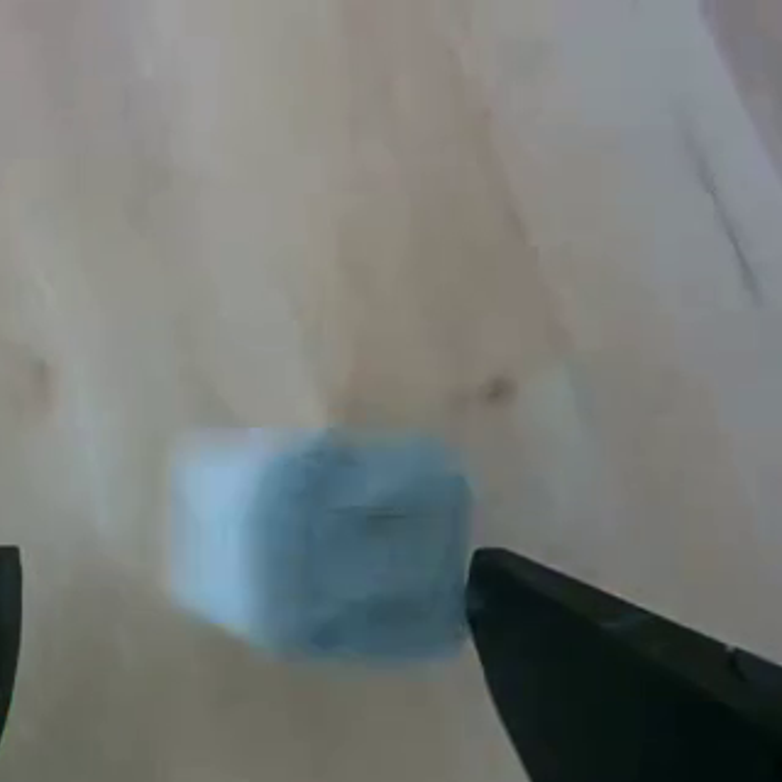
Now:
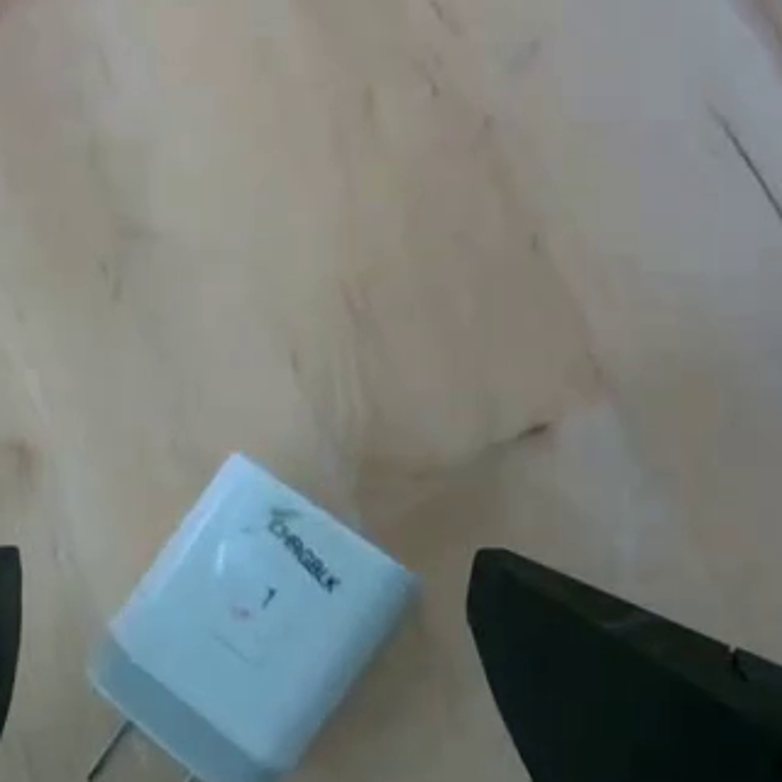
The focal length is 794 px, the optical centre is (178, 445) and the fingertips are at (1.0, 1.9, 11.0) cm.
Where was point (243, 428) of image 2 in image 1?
[242, 364]
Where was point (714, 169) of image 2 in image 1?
[679, 176]
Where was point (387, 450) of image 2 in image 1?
[365, 394]
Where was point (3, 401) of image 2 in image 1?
[26, 322]
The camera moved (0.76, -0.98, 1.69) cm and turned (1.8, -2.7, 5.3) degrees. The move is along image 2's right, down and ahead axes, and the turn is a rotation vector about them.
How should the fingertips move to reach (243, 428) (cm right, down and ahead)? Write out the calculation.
In image 1: (242, 364)
Lens distortion: small
Corrected for the turn = (242, 364) rotated by (-1.8, 2.7, -5.3) degrees = (273, 381)
Disparity in y = 381 - 428 = -47 px
Pixels from centre = 381 - 445 = -64 px
Depth = (focal length * move down - pixels from centre * move ahead) / disparity = (794 * (-0.98) - (-64) * 1.69) / (-47) = (-778.12 - (-108.16)) / (-47) = -669.96 / (-47) = 14.3 cm
Right of the camera = (x - centre x) * depth / focal length = (243 - 178) * 14.3 / 794 = 1.2 cm
Down from the camera = (y - centre y) * depth / focal length = (428 - 445) * 14.3 / 794 = -0.3 cm
From the fingertips = (right, down, depth) - fingertips = (1.2, -0.3, 14.3) - (1.0, 1.9, 11.0) = (0.2, -2.2, 3.3) cm
Would the fingertips close on that exact spot? no
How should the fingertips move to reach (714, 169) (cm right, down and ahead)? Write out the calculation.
In image 1: (679, 176)
Lens distortion: small
Corrected for the turn = (679, 176) rotated by (-1.8, 2.7, -5.3) degrees = (700, 148)
Disparity in y = 148 - 169 = -21 px
Pixels from centre = 148 - 445 = -297 px
Depth = (focal length * move down - pixels from centre * move ahead) / disparity = (794 * (-0.98) - (-297) * 1.69) / (-21) = (-778.12 - (-501.93)) / (-21) = -276.19 / (-21) = 13.2 cm
Right of the camera ≈ 9.1 cm
Down from the camera ≈ -4.6 cm
From the fingertips = (right, down, depth) - fingertips = (9.1, -4.6, 13.2) - (1.0, 1.9, 11.0) = (8.1, -6.5, 2.2) cm
Would the fingertips close on that exact spot? no
